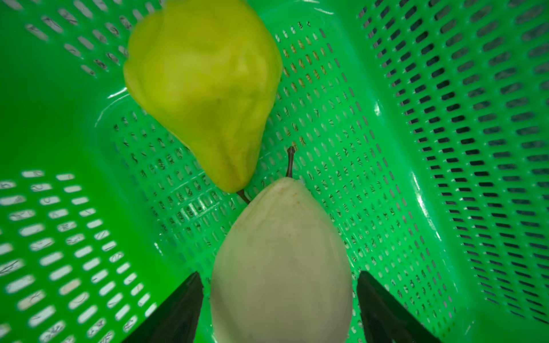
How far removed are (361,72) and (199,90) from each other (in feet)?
0.479

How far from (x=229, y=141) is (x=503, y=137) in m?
0.169

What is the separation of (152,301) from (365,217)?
185 millimetres

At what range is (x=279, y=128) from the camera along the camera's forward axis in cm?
16.2

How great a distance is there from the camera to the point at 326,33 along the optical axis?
16.4 cm

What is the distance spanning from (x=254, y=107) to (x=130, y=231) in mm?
135

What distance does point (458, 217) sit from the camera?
6.40 inches

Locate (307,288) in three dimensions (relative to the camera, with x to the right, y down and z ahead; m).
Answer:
(0.012, 0.044, 0.079)

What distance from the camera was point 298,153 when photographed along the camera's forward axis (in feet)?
0.539

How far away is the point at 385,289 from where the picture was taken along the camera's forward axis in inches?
3.27

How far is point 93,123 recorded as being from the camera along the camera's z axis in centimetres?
13.9

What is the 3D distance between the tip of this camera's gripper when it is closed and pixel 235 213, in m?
0.077

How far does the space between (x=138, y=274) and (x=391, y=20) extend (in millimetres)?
260

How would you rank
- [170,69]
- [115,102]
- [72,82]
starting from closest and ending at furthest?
1. [170,69]
2. [72,82]
3. [115,102]

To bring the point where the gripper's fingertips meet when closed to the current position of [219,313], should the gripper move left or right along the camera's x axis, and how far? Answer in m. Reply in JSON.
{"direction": "left", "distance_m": 0.026}

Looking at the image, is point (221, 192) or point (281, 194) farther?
point (221, 192)

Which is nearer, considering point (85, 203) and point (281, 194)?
point (281, 194)

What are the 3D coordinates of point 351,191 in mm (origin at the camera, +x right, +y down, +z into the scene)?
(67, 16, 172)

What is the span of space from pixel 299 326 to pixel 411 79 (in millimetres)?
175

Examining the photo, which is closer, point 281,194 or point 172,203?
point 281,194

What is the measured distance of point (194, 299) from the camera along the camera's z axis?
88mm

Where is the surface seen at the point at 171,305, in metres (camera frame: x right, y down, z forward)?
(-0.042, 0.049, 0.076)

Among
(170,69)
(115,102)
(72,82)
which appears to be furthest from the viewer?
(115,102)

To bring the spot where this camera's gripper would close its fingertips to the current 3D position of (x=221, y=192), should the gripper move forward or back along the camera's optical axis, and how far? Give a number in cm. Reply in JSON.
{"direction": "forward", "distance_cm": 6.4}

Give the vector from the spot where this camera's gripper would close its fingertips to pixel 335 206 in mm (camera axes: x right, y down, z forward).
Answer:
(51, -23, 75)

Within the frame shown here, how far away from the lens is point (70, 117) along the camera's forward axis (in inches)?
5.02

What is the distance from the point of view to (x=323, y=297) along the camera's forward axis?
0.081m
